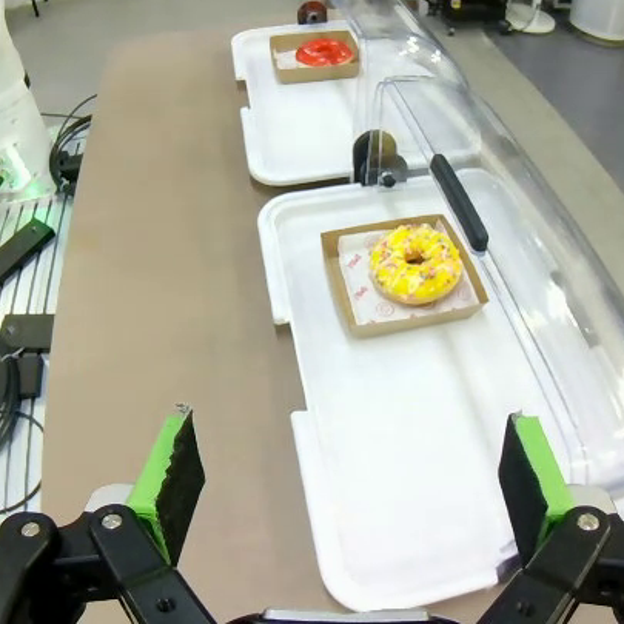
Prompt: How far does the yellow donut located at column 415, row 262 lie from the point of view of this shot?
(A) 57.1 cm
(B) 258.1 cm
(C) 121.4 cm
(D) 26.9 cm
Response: (A)

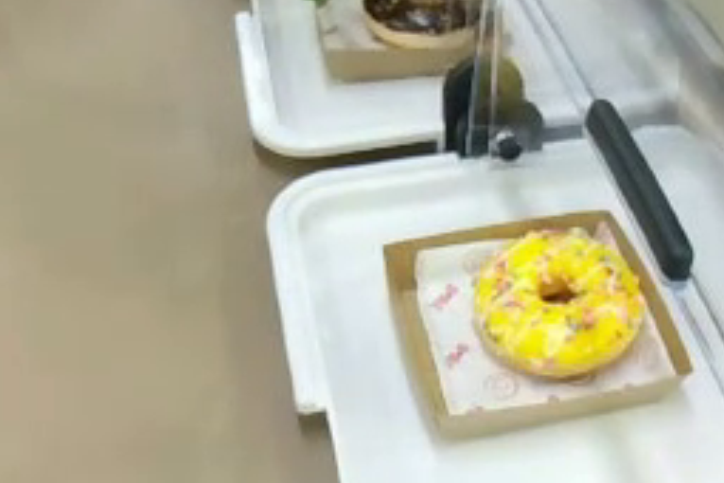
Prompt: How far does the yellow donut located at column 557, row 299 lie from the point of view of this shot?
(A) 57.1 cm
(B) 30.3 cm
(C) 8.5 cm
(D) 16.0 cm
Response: (A)

